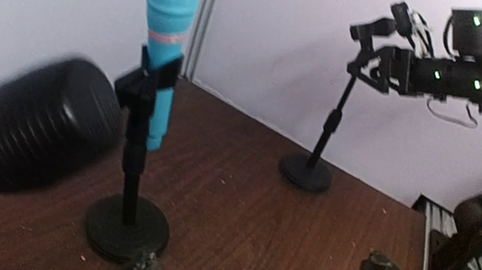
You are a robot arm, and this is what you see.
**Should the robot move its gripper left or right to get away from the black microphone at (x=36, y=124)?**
right

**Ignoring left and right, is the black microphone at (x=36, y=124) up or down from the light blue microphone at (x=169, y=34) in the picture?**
down

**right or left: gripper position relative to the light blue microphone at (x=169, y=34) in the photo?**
right

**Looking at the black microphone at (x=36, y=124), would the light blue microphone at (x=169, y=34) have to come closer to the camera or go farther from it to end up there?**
closer

